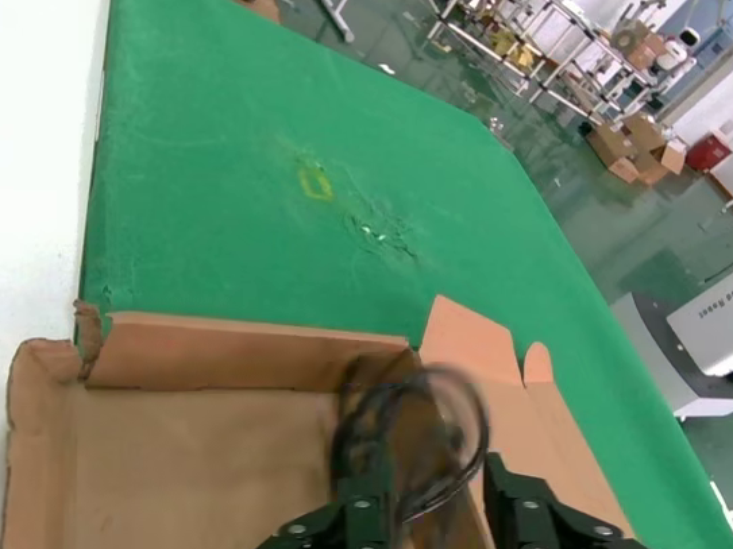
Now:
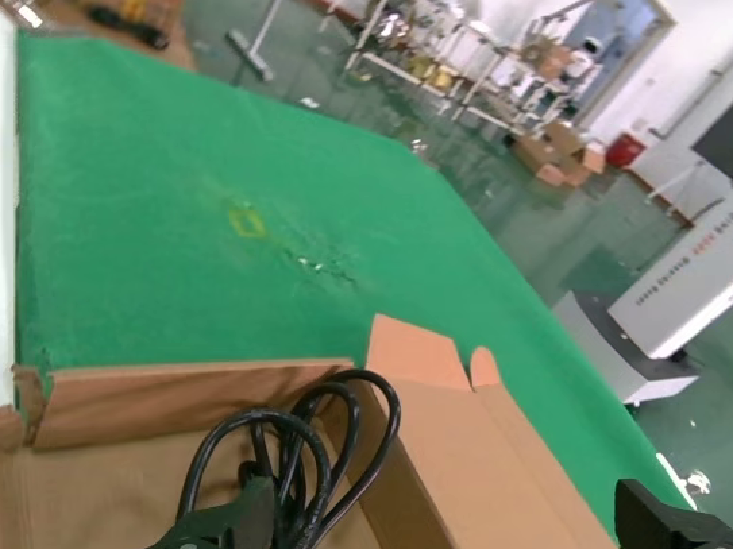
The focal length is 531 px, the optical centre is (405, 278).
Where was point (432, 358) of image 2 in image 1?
[487, 347]
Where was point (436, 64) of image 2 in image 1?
[521, 41]
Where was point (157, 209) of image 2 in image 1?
[229, 160]
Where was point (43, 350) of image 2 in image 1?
[106, 288]
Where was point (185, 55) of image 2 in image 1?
[271, 9]
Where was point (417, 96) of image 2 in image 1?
[497, 73]
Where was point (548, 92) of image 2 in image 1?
[635, 82]
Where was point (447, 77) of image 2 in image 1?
[530, 56]
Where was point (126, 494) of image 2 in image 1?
[169, 443]
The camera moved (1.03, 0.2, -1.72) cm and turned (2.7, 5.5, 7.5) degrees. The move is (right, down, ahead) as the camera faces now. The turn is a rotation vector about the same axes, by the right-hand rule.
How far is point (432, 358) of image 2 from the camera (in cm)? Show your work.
Match in image 1: (487, 347)
Lens distortion: small
Without the rotation = (487, 347) rotated by (-2.7, -5.5, -7.5) degrees = (446, 364)
Shift in x = 446 - 432 = 14 px
Pixels from centre = 446 - 405 = 41 px
Depth = (focal length × move right - pixels from centre × move ahead) / shift = (531 × 1.03 - 41 × (-1.72)) / 14 = (546.93 - (-70.52)) / 14 = 617.45 / 14 = 44.1 cm
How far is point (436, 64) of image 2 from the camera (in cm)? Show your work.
Match in image 1: (521, 41)
Lens distortion: small
Without the rotation = (521, 41) rotated by (-2.7, -5.5, -7.5) degrees = (438, 64)
Shift in x = 438 - 436 = 2 px, too small to triangulate
Estimated depth ≈ 452.6 cm
